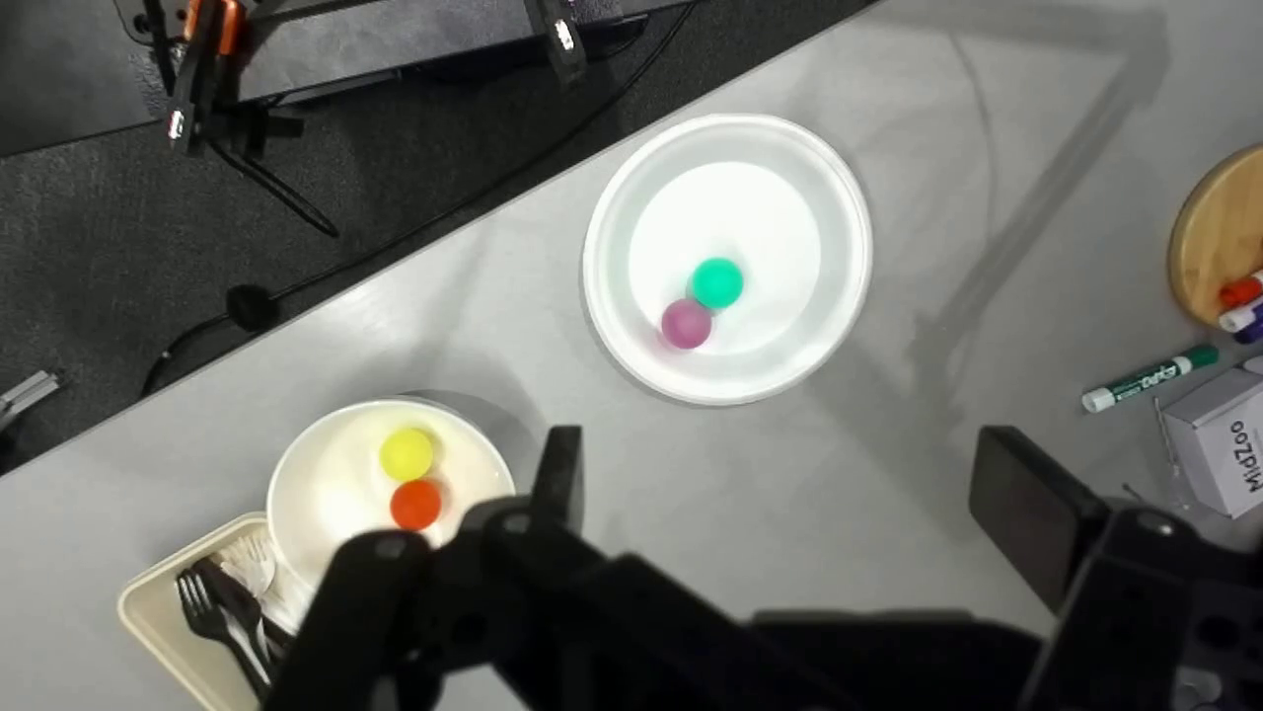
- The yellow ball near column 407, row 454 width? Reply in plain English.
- For the yellow ball near column 407, row 454, the width is 40 millimetres.
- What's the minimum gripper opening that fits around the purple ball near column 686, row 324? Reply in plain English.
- A gripper closing on the purple ball near column 686, row 324 needs an opening of about 37 millimetres.
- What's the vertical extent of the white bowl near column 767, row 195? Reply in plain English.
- The white bowl near column 767, row 195 rises 28 millimetres from the table.
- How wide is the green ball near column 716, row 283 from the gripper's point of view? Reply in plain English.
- The green ball near column 716, row 283 has a width of 39 millimetres.
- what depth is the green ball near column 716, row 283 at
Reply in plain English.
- The estimated depth of the green ball near column 716, row 283 from the camera is 540 millimetres.
